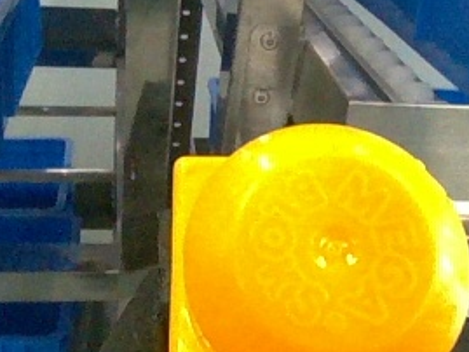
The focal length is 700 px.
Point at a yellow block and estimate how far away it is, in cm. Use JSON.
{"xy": [319, 253], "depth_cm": 6.8}
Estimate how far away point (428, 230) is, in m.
0.069
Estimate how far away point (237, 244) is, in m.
0.068
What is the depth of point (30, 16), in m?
1.047
